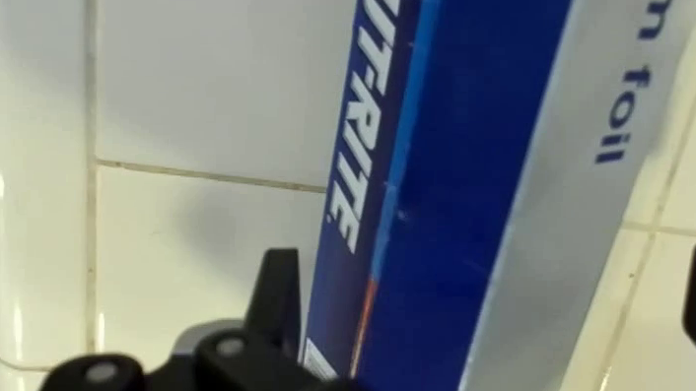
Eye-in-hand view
Can you tell me whether the point at column 525, row 50 or the point at column 376, row 354 is closer to the camera?
The point at column 525, row 50.

Which object has the greater depth, the point at column 569, row 218 or the point at column 104, row 147?
The point at column 104, row 147.

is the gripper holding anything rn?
can't tell for sure, a box is between the black gripper parts but no clear grip visible

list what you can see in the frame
A blue and silver box with printed lettering, white tiles with grout lines, and black gripper parts at the edges.

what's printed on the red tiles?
tiles are white, not red, and look blank

